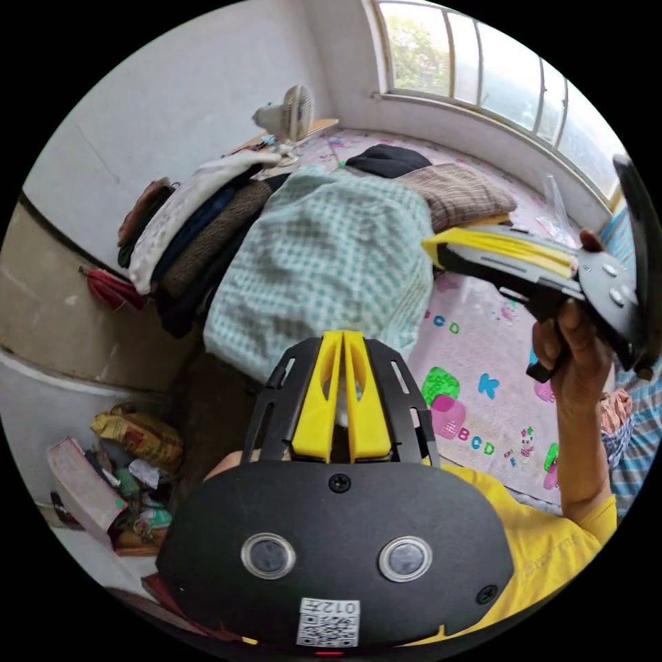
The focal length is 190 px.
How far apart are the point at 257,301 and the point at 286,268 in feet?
0.17

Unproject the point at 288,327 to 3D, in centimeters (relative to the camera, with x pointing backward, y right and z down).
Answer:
(-21.0, -5.0, -1.2)

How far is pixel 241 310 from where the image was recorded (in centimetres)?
22.7

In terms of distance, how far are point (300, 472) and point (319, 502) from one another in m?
0.01

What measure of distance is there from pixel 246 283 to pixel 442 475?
0.885ft

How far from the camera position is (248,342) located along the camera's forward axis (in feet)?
0.73

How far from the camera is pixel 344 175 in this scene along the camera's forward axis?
247 millimetres

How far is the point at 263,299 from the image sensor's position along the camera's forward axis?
0.22 m

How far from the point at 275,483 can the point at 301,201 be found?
0.30 metres

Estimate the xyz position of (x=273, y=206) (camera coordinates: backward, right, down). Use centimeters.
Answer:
(-24.3, -9.0, -19.6)

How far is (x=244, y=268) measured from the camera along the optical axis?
0.24 m

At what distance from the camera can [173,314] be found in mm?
325

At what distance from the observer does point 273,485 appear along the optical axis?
0.04 metres

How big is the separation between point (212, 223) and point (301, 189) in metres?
0.21

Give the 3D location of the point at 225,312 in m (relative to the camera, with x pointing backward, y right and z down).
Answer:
(-0.232, -0.143, -0.033)

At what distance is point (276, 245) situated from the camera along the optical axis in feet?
0.75

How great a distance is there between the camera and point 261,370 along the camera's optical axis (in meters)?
0.21

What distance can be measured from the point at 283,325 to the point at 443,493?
0.662 feet
